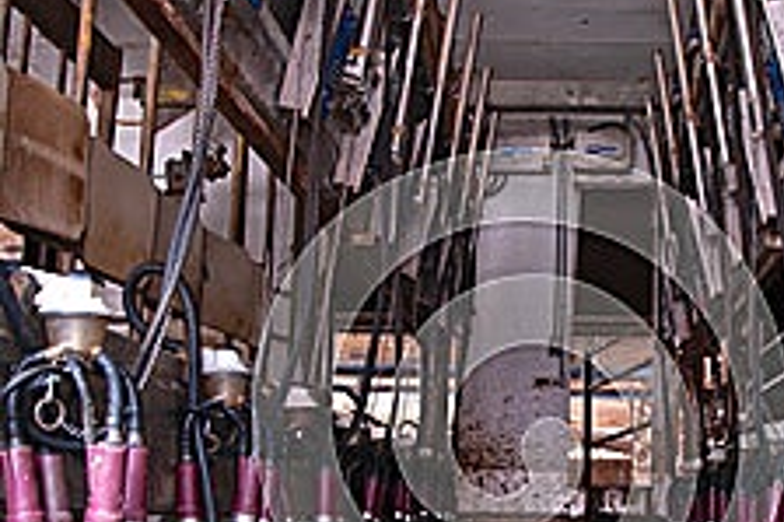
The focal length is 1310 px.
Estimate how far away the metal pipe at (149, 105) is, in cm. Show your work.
Edges: (156, 39), (144, 172)
True span ≈ 36.8 cm
Span in pixels = √((156 - 144)² + (172 - 39)²) = 134 px
Depth = focal length · true span / span in pixels = 1310 · 36.8 / 134 = 359.8 cm
